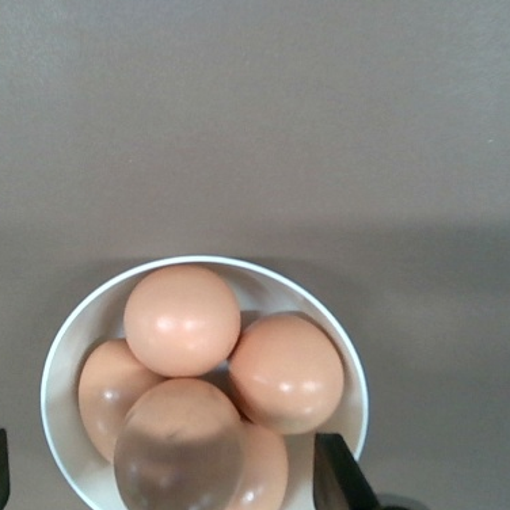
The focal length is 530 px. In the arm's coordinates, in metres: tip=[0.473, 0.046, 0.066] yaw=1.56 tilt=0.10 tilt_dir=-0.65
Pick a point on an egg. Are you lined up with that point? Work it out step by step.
Egg: pixel (182, 319)
Spot straight below the gripper: (165, 444)
Offset right in the image ≈ 0.005 m
Offset up in the image ≈ 0.034 m
Image right, in the arm's axes = (cos(yaw), sin(yaw)) = (cos(1.56), sin(1.56)) = (0.011, 1.000)
Image up, in the arm's axes = (-sin(yaw), cos(yaw)) = (-1.000, 0.011)
Move = offset right × image right + offset up × image up = 0.005 × (0.011, 1.000) + 0.034 × (-1.000, 0.011) = (-0.034, 0.005) m
Target = tip + move = (0.473, 0.046) + (-0.034, 0.005) = (0.439, 0.051) m
Length of the move = √((-0.034)² + 0.005²) = 0.034 m
Lined up (within 0.02 m)? 0.034 ≥ 0.02, so no
